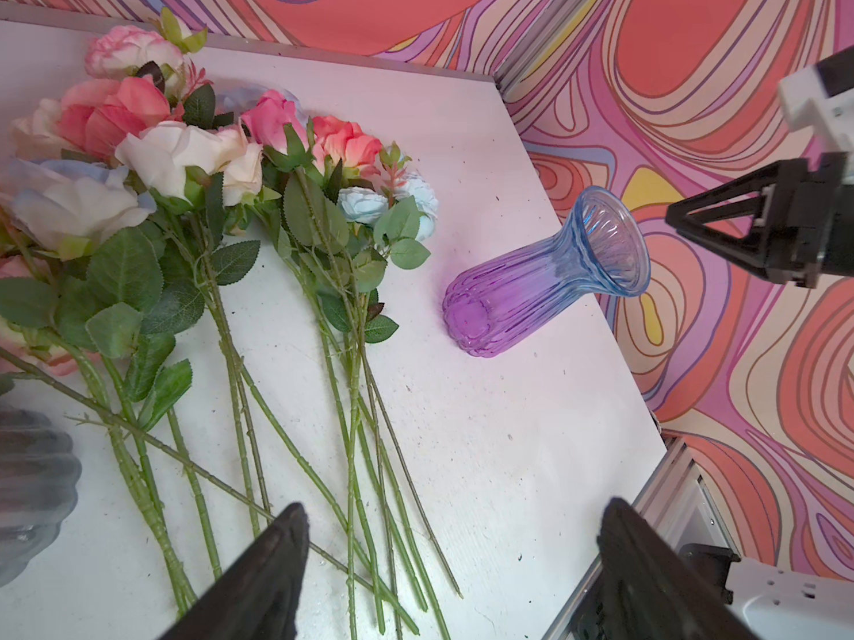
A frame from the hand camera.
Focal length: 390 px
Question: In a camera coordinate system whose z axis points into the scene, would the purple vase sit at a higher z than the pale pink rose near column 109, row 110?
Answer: yes

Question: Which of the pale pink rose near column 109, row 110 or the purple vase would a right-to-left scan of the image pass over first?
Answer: the purple vase

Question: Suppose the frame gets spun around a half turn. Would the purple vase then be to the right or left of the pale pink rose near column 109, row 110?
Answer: left

